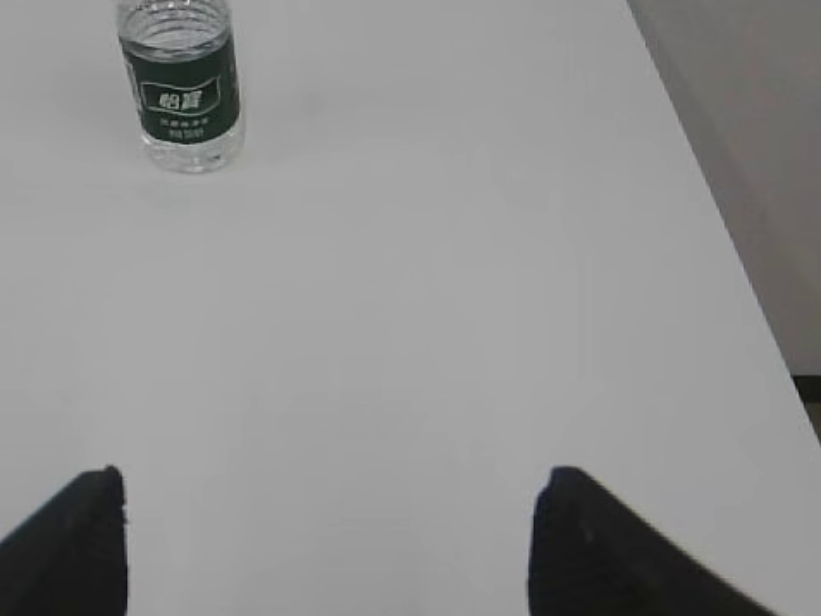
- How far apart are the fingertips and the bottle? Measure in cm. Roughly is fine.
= 35
